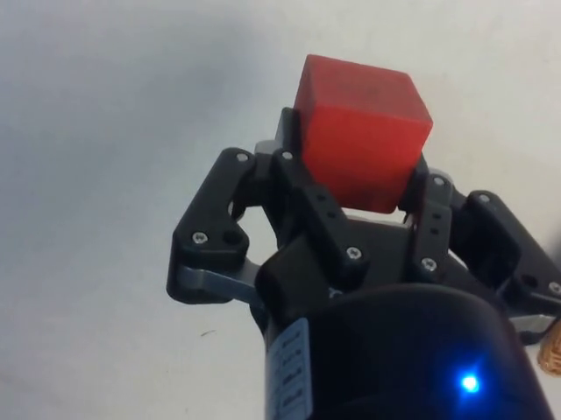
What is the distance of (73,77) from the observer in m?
0.350

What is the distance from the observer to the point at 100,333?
0.501 metres

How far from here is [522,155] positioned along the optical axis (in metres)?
0.429

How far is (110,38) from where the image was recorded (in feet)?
1.108

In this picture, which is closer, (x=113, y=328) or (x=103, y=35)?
(x=103, y=35)

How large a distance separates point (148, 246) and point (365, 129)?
0.299 meters

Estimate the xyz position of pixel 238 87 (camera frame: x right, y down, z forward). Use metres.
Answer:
(-0.030, -0.091, 0.366)

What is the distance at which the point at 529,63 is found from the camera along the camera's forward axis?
0.380 metres

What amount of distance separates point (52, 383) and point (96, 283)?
14.9 cm

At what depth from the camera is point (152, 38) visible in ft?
1.116

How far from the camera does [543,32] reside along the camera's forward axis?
36.7cm

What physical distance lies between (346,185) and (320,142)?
2.1cm

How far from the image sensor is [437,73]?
1.235 ft

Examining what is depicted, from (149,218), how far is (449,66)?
25.1cm

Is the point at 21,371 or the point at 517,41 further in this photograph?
the point at 21,371

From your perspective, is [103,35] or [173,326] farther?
[173,326]

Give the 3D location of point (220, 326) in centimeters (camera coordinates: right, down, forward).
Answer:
(-5.9, 10.4, 51.3)

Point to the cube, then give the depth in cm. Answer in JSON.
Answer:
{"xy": [361, 129], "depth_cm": 18.5}
